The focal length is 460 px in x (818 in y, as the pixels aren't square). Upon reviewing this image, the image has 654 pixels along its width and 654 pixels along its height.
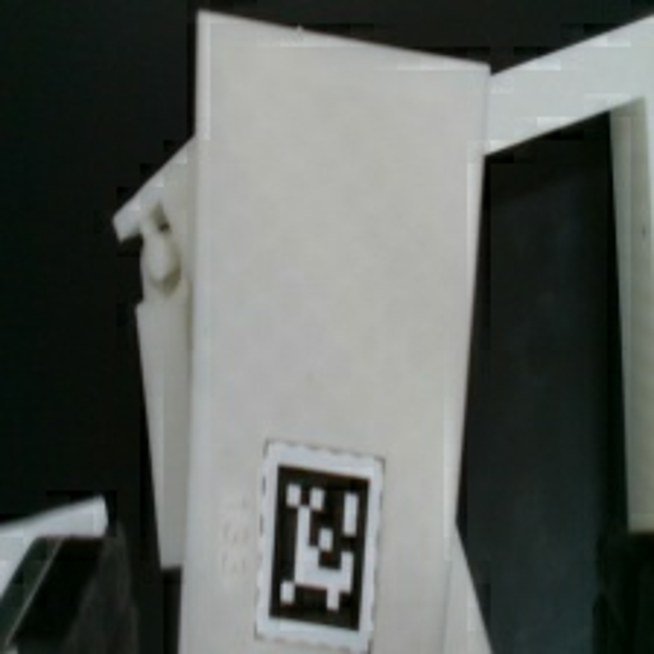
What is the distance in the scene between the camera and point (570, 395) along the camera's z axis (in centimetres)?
27.4

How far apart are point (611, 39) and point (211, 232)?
21.9cm

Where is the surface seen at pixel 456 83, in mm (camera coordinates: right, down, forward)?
(25, -27, 92)

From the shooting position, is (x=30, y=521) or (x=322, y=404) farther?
(x=30, y=521)

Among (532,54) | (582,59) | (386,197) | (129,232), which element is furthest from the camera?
(532,54)

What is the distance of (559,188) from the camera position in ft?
0.860

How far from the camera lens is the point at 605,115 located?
0.847 ft

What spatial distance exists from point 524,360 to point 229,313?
222 mm

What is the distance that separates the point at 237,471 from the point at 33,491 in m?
0.233

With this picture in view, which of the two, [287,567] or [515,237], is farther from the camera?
[515,237]

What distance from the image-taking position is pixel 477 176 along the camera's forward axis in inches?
3.68

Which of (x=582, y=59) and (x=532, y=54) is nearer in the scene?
(x=582, y=59)

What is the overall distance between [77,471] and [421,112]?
0.252 metres

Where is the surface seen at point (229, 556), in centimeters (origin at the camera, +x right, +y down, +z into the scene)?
(-2.2, 2.8, 9.9)

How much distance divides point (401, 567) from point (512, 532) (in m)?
0.207

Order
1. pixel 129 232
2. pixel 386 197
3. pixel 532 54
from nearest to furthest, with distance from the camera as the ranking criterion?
pixel 386 197 → pixel 129 232 → pixel 532 54

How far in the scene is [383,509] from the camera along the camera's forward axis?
100 mm

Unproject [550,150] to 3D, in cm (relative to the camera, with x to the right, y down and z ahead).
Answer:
(12.3, -5.4, 26.0)

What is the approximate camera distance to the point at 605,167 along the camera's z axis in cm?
26.1

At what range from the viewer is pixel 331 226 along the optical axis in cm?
9.4

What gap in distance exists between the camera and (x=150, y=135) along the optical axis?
9.87 inches

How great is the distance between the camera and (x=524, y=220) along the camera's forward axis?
0.263 meters

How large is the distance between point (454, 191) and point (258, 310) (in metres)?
0.042
